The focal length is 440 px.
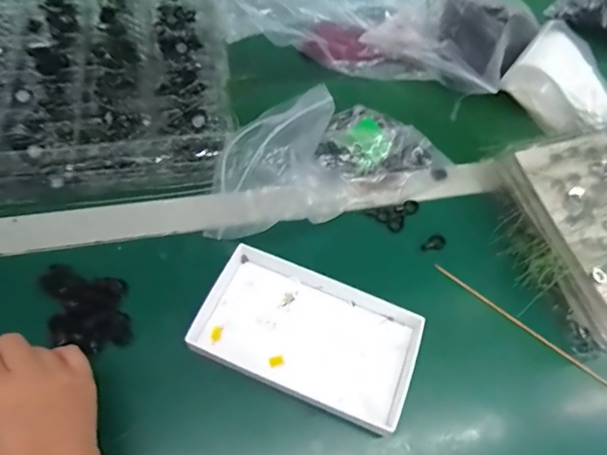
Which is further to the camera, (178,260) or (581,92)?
(581,92)

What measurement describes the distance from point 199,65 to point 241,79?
0.252 feet

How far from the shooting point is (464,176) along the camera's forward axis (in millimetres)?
498

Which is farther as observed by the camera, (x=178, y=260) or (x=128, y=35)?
(x=128, y=35)

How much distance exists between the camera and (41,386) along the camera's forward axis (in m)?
0.269

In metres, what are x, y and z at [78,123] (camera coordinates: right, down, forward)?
(-0.226, -0.105, 0.454)

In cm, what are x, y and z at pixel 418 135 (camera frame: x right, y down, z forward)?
(12.5, -10.0, 47.8)

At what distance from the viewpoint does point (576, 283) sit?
0.381 m

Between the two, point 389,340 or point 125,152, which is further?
point 125,152

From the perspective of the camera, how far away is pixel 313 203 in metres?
0.416

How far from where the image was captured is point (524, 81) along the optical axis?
0.540 m

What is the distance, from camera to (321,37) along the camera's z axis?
0.582 meters

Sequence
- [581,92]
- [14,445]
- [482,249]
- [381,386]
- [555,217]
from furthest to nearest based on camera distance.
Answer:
1. [581,92]
2. [482,249]
3. [555,217]
4. [381,386]
5. [14,445]

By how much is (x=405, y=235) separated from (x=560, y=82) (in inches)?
11.09

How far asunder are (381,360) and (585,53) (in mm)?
500

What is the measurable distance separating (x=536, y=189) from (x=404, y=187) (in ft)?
0.420

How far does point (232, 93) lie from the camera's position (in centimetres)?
48.2

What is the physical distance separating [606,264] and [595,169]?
4.09 inches

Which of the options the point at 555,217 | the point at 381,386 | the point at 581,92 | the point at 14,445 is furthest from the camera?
the point at 581,92

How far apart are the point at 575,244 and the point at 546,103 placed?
9.06 inches

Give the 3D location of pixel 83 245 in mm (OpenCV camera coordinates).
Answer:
(-205, 17, 420)

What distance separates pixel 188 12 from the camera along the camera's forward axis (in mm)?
575

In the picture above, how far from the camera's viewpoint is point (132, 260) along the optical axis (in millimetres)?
414
